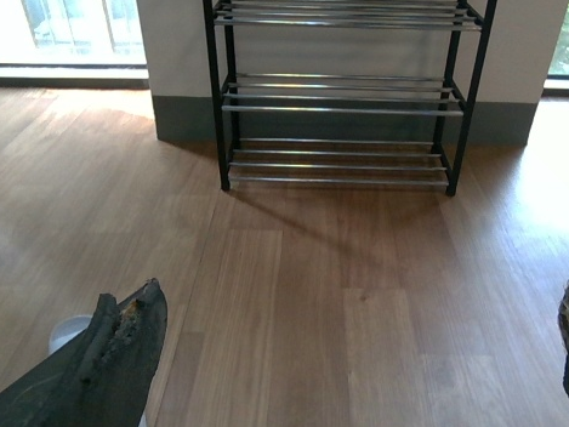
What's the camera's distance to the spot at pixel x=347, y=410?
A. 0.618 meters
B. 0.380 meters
A
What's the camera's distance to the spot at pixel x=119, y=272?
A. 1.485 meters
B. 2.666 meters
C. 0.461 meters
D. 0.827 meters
D
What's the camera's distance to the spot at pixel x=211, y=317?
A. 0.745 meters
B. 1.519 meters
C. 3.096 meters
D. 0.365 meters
A
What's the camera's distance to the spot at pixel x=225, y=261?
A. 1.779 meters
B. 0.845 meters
B
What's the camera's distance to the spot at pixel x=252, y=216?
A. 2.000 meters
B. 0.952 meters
B
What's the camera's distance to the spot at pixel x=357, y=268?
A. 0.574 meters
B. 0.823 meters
B
